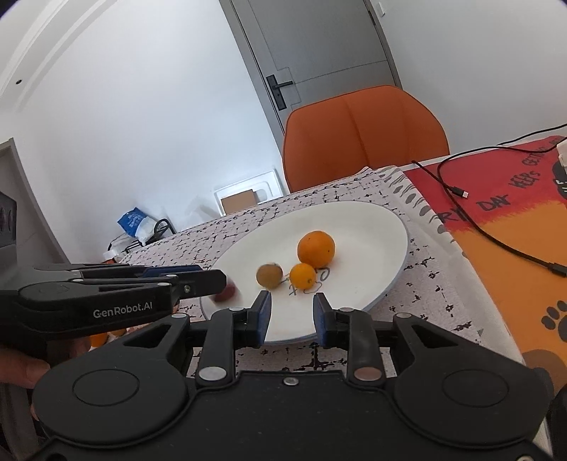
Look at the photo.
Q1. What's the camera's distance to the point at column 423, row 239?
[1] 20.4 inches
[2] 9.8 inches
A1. 2

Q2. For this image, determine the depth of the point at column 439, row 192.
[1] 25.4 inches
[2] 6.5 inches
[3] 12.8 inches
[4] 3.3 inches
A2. 3

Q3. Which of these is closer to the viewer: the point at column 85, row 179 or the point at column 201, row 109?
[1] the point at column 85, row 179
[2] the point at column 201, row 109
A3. 2

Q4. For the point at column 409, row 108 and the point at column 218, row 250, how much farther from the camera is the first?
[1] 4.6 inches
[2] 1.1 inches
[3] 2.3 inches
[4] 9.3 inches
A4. 4

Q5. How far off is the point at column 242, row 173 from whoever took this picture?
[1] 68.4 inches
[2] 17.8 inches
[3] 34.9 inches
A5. 1

